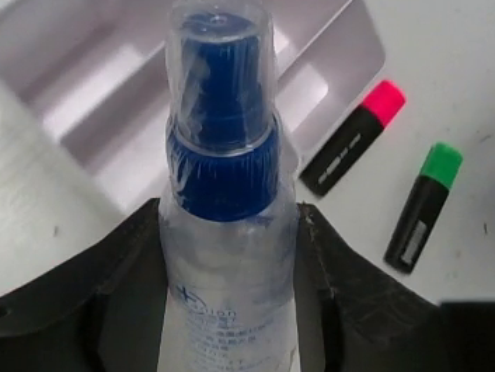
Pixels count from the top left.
The camera depth at the green marker is 42.1 cm.
A ruler laid along the green marker would read about 10.5 cm.
The estimated width of the green marker is 2.7 cm.
